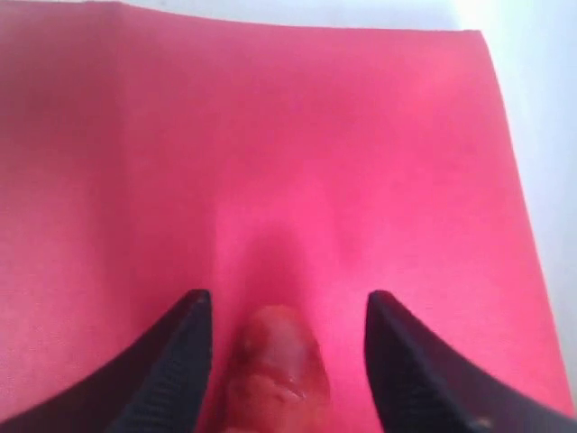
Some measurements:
(1) Measured only along the gripper's pointing direction, how far away from the fingertips is the red cloth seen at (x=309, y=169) (cm)? Number only.
Solution: 4.2
(2) How far up or down in the gripper frame must the TCP shift to be aligned with the red cloth (cm)? Number only. Positive means down.
Solution: -3.1
(3) Estimate the left/right move needed to align the gripper with the red cloth. Answer in cm. Number only. Use signs: + is right.
Solution: 0.7
